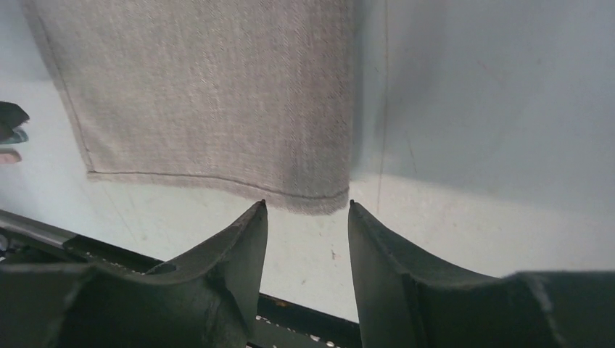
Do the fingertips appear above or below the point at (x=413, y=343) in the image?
above
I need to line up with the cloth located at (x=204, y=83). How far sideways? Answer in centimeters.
left: 6.3
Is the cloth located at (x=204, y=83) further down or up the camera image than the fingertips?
up
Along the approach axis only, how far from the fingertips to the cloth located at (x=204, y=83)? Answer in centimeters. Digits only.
8.2
